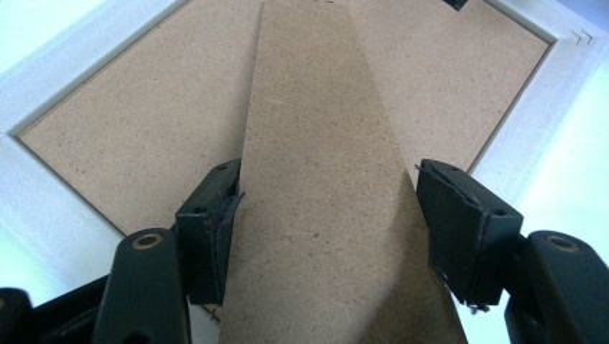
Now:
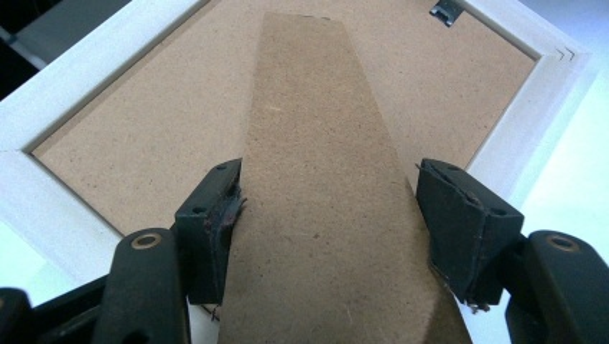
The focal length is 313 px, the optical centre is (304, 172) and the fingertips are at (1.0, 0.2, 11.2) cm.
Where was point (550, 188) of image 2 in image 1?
[557, 182]
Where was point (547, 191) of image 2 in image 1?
[554, 185]
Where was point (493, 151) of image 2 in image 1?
[509, 136]
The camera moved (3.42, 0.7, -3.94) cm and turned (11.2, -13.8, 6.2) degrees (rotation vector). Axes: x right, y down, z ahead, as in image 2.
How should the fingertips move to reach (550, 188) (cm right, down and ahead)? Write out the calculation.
Same point in image 1: (557, 182)
Lens distortion: small
Corrected for the turn = (557, 182) rotated by (-11.2, 13.8, -6.2) degrees = (727, 215)
Parallax in x = 727 - 550 = 177 px
Pixels from centre = 727 - 304 = 423 px
Depth = (focal length * move right - pixels from centre * move ahead) / parallax = (313 * 3.42 - 423 * (-3.94)) / 177 = (1070.46 - (-1666.62)) / 177 = 2737.08 / 177 = 15.5 cm
Right of the camera = (x - centre x) * depth / focal length = (550 - 304) * 15.5 / 313 = 12.2 cm
Down from the camera = (y - centre y) * depth / focal length = (188 - 172) * 15.5 / 313 = 0.8 cm
From the fingertips = (right, down, depth) - fingertips = (12.2, 0.8, 15.5) - (1.0, 0.2, 11.2) = (11.2, 0.6, 4.3) cm
Between the fingers? no
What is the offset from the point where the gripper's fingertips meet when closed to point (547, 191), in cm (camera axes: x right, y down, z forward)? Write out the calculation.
Same point in image 1: (554, 185)
Lens distortion: small
Corrected for the turn = (554, 185) rotated by (-11.2, 13.8, -6.2) degrees = (723, 220)
Parallax in x = 723 - 547 = 176 px
Pixels from centre = 723 - 304 = 419 px
Depth = (focal length * move right - pixels from centre * move ahead) / parallax = (313 * 3.42 - 419 * (-3.94)) / 176 = (1070.46 - (-1650.86)) / 176 = 2721.32 / 176 = 15.5 cm
Right of the camera ≈ 12.2 cm
Down from the camera ≈ 1.0 cm
From the fingertips = (right, down, depth) - fingertips = (12.2, 1.0, 15.5) - (1.0, 0.2, 11.2) = (11.2, 0.8, 4.3) cm
Between the fingers? no
